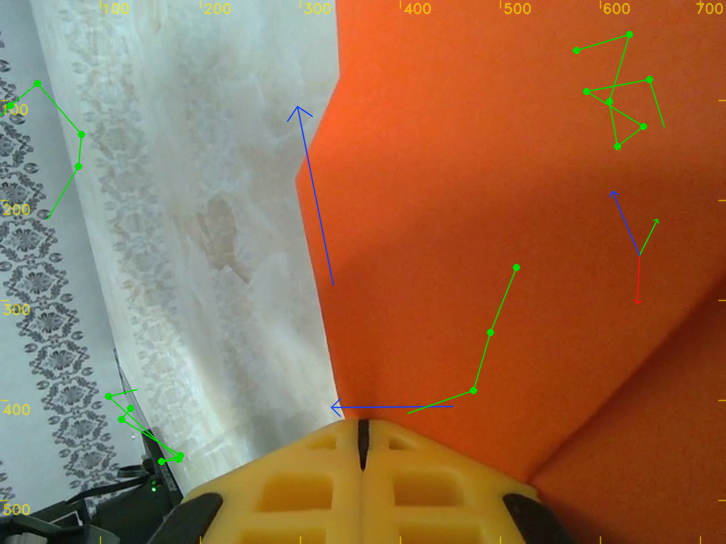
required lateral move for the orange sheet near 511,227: right
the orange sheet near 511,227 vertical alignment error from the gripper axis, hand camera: up 2.1 inches
